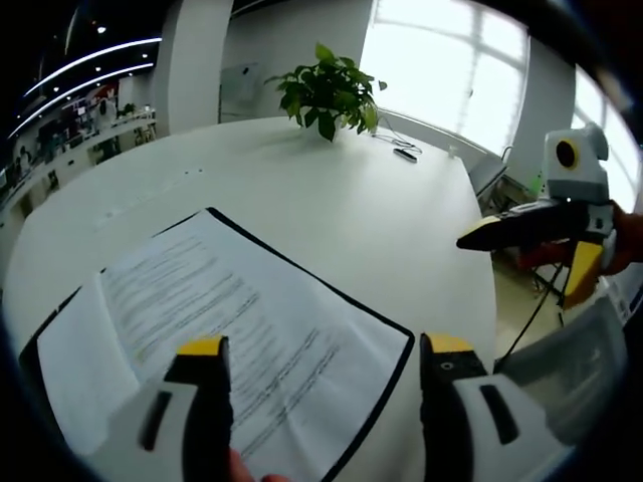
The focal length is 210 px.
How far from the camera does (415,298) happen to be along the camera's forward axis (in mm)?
218

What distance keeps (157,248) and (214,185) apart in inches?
7.37

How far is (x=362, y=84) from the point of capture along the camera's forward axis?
0.58 metres

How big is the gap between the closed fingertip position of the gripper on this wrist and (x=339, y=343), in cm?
4.5

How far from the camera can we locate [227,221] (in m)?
0.27

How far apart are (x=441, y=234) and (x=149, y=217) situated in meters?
0.50

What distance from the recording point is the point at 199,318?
0.15m

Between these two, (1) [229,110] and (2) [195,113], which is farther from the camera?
(1) [229,110]

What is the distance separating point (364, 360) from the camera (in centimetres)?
14.4

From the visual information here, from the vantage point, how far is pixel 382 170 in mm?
553

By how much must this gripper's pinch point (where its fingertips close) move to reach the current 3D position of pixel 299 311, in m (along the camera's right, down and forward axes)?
(-0.024, 0.002, 0.059)

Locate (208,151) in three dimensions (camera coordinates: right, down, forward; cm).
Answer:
(-33.5, -26.3, 50.9)

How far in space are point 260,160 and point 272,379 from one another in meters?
0.47

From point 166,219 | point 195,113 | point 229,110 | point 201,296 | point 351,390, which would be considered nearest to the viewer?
point 351,390

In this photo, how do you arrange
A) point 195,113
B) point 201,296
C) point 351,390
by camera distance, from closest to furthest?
1. point 351,390
2. point 201,296
3. point 195,113

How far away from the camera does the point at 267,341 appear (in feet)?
0.49

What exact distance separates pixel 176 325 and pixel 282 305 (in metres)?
0.10

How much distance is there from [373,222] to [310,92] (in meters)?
0.52

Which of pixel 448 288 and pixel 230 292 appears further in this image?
pixel 448 288

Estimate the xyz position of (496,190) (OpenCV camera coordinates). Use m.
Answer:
(1.645, -0.489, 1.475)

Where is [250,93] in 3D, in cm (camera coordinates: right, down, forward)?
(-104.8, -211.4, 235.9)

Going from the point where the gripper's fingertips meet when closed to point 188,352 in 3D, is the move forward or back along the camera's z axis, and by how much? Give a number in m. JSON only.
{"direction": "back", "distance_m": 0.042}

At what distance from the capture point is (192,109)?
1858 millimetres

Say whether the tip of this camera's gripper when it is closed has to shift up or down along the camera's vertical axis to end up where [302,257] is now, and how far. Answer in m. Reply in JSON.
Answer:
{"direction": "up", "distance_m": 0.040}

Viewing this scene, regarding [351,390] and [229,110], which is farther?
[229,110]

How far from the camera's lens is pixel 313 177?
429mm

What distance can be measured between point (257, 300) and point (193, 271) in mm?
79
